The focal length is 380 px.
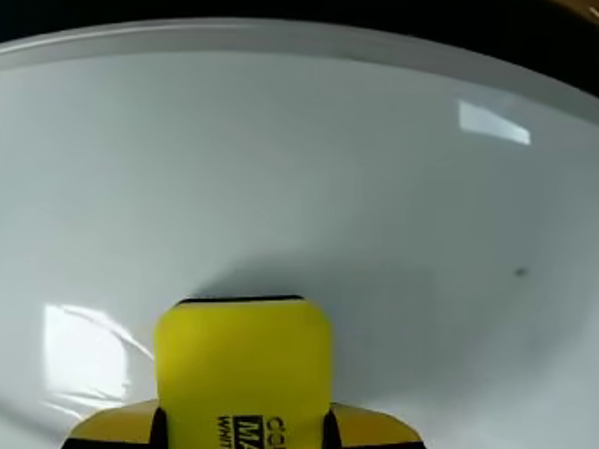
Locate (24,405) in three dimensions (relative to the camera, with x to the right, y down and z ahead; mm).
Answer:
(-116, 78, 116)

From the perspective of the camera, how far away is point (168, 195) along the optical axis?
0.419ft

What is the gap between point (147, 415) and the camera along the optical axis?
0.261 feet

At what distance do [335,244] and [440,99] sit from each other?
0.07m

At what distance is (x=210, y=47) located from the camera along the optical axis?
132 millimetres

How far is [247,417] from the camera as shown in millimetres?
87

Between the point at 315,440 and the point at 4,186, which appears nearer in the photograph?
the point at 315,440

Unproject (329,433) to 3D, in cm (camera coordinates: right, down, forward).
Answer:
(0.9, 5.3, 8.6)

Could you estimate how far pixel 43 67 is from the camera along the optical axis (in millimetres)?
126

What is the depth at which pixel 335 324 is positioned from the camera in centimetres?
13.0

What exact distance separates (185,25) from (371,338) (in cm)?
14.1

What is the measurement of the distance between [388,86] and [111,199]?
0.373 feet

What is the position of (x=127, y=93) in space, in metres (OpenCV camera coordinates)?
(-0.064, -0.052, 0.129)

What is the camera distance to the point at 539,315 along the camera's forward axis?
14.0cm

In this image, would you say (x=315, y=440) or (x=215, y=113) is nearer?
(x=315, y=440)

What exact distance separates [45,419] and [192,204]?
0.11 meters

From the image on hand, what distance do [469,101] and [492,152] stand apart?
0.91 inches

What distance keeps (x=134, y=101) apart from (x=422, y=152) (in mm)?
111

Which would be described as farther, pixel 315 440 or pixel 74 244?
pixel 74 244

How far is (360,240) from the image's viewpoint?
5.25 inches

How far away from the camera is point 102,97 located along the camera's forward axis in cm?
12.7
